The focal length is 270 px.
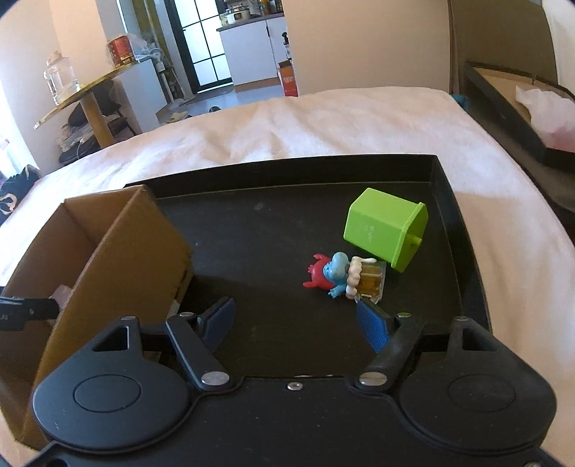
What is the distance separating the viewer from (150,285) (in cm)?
16.9

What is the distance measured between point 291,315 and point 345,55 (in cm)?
148.2

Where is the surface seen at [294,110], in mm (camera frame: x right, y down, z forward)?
(-1, -255, 501)

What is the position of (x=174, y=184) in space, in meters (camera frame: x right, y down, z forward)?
(-0.159, -0.069, 0.325)

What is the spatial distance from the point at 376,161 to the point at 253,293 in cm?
17.8

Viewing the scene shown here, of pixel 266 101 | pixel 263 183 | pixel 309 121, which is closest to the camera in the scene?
pixel 263 183

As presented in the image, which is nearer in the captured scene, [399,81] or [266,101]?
[266,101]

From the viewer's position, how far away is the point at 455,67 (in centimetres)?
111.2

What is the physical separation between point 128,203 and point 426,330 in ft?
0.60

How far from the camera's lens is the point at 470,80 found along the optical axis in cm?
44.9

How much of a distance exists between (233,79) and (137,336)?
2967 millimetres

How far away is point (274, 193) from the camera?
297 millimetres

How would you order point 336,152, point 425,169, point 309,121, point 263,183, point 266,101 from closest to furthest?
point 425,169, point 263,183, point 336,152, point 309,121, point 266,101

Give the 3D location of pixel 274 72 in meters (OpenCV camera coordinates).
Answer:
(-0.207, -1.660, 2.355)

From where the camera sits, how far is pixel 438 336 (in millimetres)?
77

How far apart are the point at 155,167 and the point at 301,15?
123.2 cm

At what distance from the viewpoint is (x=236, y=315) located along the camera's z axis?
20.3 centimetres

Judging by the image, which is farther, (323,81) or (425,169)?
(323,81)

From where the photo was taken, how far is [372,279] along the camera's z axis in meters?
0.18

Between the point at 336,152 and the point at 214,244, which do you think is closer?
the point at 214,244

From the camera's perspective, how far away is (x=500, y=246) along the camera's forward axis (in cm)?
19.2

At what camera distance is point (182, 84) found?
2.77m

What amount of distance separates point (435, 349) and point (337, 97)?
553 millimetres
